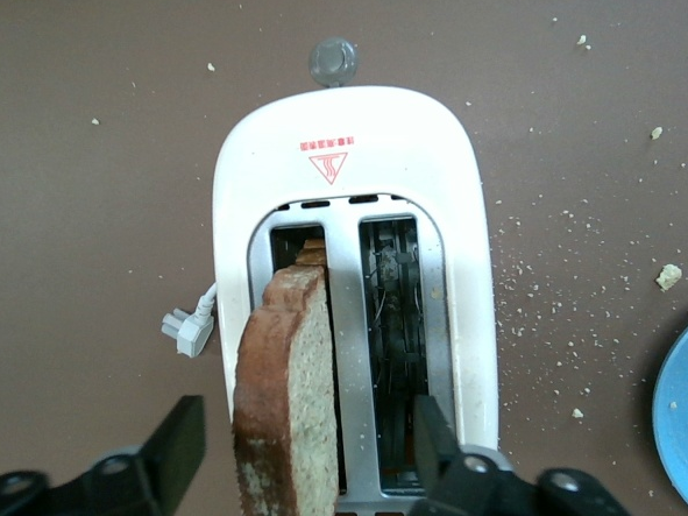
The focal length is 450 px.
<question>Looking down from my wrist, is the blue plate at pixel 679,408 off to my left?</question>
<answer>No.</answer>
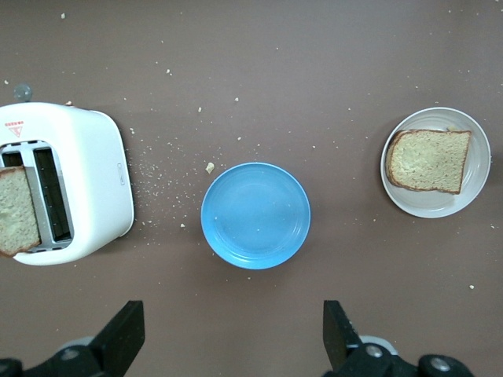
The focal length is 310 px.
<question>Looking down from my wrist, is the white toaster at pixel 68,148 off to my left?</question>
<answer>Yes.</answer>
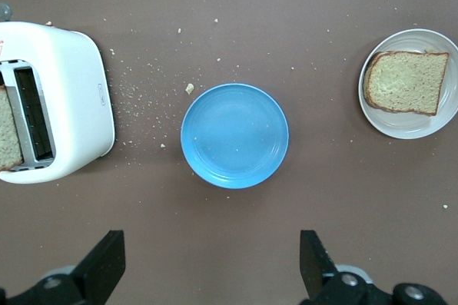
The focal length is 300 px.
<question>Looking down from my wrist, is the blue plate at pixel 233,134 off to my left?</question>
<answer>No.</answer>
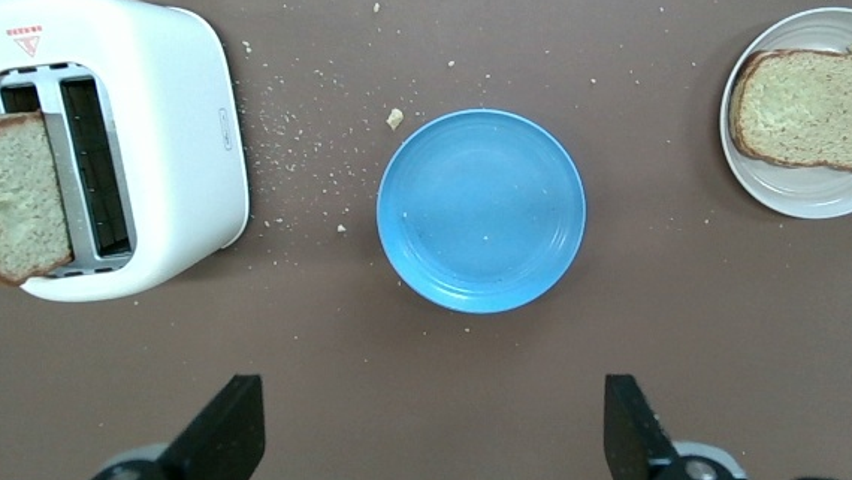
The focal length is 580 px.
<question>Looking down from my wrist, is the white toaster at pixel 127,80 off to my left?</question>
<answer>Yes.</answer>
